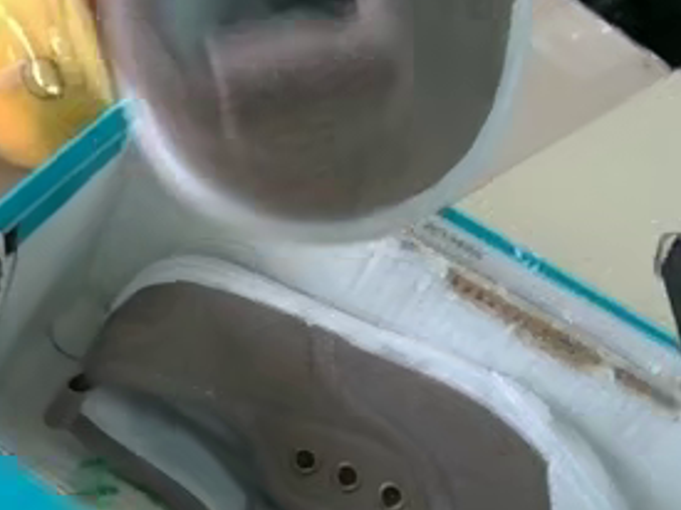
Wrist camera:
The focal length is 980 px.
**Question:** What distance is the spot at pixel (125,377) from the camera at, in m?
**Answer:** Maybe 0.256 m.

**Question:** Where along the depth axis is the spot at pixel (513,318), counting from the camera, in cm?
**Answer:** Maybe 27.7 cm.

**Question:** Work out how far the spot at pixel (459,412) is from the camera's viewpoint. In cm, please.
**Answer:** I'd estimate 26.4 cm.

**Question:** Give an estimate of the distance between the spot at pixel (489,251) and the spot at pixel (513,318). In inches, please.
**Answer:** ~0.9 in

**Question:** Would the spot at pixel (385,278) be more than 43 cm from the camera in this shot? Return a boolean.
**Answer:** False

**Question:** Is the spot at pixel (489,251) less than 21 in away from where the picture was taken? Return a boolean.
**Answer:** True

